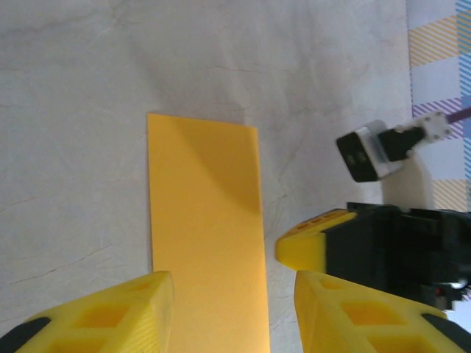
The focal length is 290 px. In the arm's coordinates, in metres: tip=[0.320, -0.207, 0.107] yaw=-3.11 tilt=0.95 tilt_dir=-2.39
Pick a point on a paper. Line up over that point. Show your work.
Paper: at (206, 220)
Where the gripper would land: (112, 257)
Gap right in the picture ≈ 0.065 m
Gap up in the picture ≈ 0.017 m
Picture right, in the arm's axes = (cos(yaw), sin(yaw)) = (cos(-3.11), sin(-3.11)) = (-1.000, -0.032)
Picture up, in the arm's axes = (-sin(yaw), cos(yaw)) = (0.032, -1.000)
Move = gap right · picture right + gap up · picture up = 0.065 · (-1.000, -0.032) + 0.017 · (0.032, -1.000) = (-0.064, -0.019) m
Goal = tip + move = (0.320, -0.207) + (-0.064, -0.019) = (0.256, -0.226) m
Length of the move = √((-0.064)² + (-0.019)²) = 0.067 m
Lined up before moving (within 0.02 m)? 0.067 ≥ 0.02, so no
